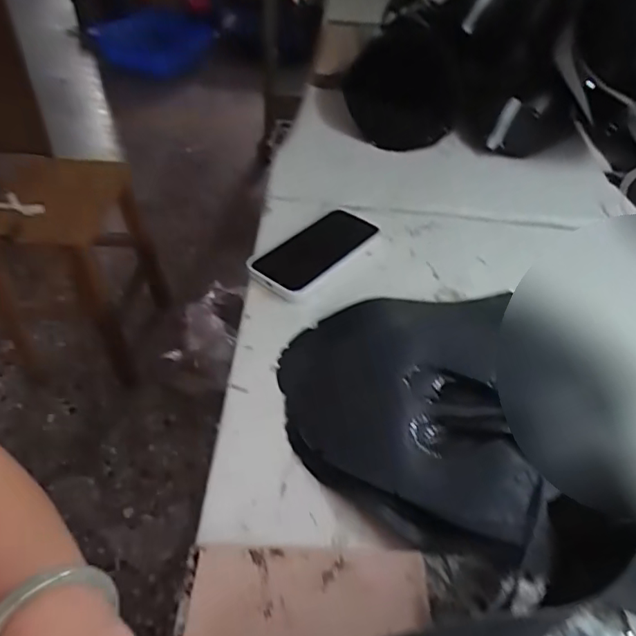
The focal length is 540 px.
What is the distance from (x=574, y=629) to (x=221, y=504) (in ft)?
0.808

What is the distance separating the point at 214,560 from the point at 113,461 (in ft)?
3.259

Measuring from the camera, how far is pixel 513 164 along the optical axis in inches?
32.87

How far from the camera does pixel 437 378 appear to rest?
0.482 meters

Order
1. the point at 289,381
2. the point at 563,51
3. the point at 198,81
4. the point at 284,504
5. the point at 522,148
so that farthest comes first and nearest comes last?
the point at 198,81
the point at 522,148
the point at 563,51
the point at 289,381
the point at 284,504

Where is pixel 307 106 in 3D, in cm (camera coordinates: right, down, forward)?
(-1.9, -41.0, 103.8)

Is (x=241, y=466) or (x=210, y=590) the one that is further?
(x=241, y=466)

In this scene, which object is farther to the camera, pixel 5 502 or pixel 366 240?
pixel 366 240

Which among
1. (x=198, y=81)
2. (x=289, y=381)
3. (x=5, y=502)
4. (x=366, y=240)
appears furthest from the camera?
(x=198, y=81)

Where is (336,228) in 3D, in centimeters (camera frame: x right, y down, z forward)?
(2.2, -11.0, 65.7)

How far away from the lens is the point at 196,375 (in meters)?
1.366

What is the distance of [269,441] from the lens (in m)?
0.445

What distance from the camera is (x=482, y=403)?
1.519ft

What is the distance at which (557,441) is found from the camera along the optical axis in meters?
0.429

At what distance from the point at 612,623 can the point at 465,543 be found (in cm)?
9.6

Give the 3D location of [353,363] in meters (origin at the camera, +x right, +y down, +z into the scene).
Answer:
(0.032, 0.041, 0.488)

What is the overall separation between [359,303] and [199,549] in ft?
0.918

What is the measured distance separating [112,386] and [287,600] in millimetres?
1277

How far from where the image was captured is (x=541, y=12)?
79.6 cm

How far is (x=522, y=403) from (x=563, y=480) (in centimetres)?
7.6

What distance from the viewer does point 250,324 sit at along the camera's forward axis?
53.5cm

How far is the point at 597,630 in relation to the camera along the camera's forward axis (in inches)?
12.94

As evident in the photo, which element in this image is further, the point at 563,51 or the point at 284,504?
the point at 563,51
